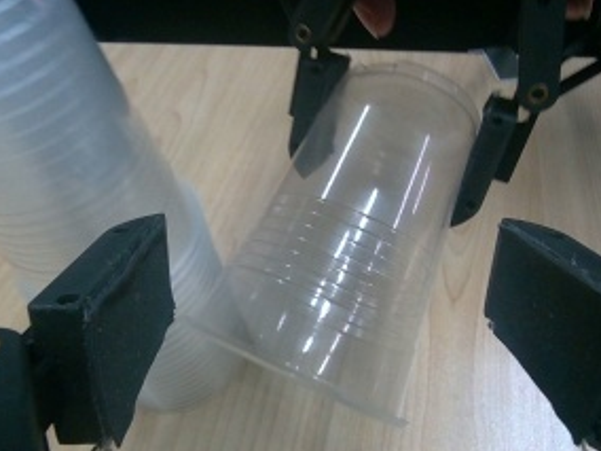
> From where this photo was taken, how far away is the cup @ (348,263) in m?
0.117
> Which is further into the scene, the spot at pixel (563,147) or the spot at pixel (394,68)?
spot at pixel (563,147)
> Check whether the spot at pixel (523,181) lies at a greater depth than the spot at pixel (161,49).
no
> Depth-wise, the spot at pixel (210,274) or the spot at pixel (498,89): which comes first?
spot at pixel (210,274)
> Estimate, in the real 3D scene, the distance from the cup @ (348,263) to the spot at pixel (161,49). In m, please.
0.406
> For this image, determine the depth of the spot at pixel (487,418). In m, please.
0.201
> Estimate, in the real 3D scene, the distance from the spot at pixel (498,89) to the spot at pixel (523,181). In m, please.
0.099
